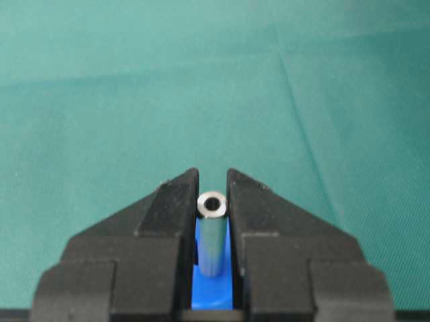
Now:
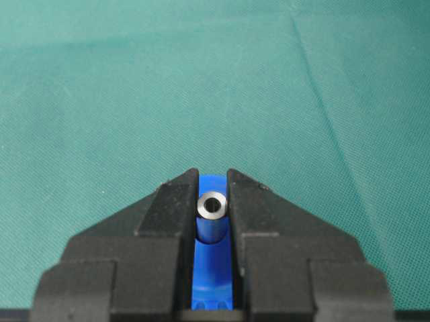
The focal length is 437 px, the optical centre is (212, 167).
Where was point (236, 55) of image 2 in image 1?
[229, 91]
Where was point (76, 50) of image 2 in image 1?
[83, 85]
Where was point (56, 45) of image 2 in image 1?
[65, 81]
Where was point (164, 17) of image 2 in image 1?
[164, 55]
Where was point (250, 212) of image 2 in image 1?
on the gripper
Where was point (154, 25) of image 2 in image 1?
[155, 63]
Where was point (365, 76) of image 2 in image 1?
[346, 112]
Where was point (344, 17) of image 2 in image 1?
[327, 57]
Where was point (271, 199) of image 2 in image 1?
on the gripper
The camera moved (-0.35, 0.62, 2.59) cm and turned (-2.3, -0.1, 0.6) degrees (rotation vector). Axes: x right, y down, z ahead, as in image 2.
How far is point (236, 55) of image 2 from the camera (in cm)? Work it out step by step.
Match in image 1: (229, 91)
Lens distortion: small
With the camera's turn undone = (229, 91) rotated by (2.3, 0.1, -0.6) degrees = (229, 73)
Parallax in y = 73 − 55 = 18 px
Pixels from centre = 73 − 167 = -94 px
Depth = (focal length × move down − pixels from centre × move ahead) ÷ parallax = (437 × 0.62 − (-94) × 2.59) ÷ 18 = (270.94 − (-243.46)) ÷ 18 = 514.4 ÷ 18 = 28.6 cm
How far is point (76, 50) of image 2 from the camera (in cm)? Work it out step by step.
Match in image 1: (83, 85)
Lens distortion: small
With the camera's turn undone = (83, 85) rotated by (2.3, 0.1, -0.6) degrees = (82, 68)
Parallax in y = 68 − 50 = 18 px
Pixels from centre = 68 − 167 = -99 px
Depth = (focal length × move down − pixels from centre × move ahead) ÷ parallax = (437 × 0.62 − (-99) × 2.59) ÷ 18 = (270.94 − (-256.41)) ÷ 18 = 527.35 ÷ 18 = 29.3 cm
